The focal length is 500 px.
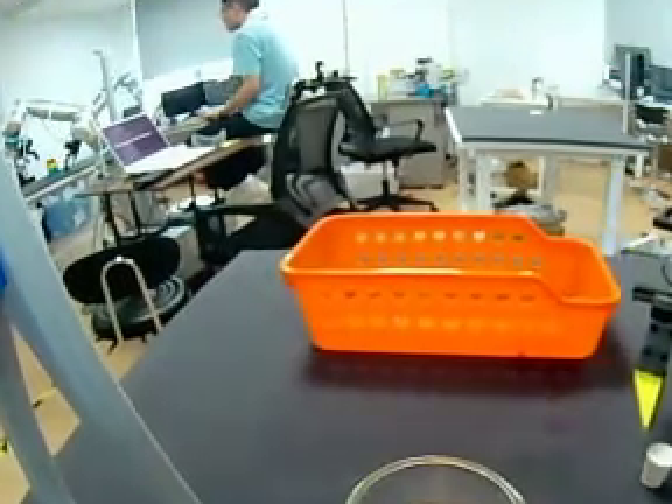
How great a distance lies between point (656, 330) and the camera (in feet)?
0.933

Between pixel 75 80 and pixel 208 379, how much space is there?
581.7cm

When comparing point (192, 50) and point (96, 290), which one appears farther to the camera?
point (192, 50)

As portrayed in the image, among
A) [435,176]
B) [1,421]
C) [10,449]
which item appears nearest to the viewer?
[1,421]

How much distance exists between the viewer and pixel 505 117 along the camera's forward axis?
7.098 feet

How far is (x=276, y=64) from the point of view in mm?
2396

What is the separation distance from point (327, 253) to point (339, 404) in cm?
19.3

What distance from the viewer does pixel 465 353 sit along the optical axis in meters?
0.421

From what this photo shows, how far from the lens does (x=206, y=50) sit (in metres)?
5.523

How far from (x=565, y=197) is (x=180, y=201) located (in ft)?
9.181

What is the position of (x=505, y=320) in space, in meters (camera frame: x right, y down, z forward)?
(0.140, 0.055, 0.391)

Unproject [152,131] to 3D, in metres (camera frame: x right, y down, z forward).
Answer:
(-0.874, -0.600, 2.210)

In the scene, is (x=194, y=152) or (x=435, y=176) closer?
(x=194, y=152)

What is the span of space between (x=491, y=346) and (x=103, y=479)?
34.5cm

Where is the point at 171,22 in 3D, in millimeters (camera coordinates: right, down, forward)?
(-2104, -2931, 5483)

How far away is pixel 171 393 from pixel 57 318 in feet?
0.904

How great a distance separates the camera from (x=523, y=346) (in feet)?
1.310

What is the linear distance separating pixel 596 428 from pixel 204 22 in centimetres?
616.1

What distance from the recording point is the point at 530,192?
9.083 ft

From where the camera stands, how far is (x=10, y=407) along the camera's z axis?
0.223 m

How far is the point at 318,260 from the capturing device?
0.513m

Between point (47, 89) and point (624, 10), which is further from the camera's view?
point (47, 89)

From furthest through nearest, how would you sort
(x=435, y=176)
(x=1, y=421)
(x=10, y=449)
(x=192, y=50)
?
(x=192, y=50) > (x=435, y=176) > (x=10, y=449) > (x=1, y=421)
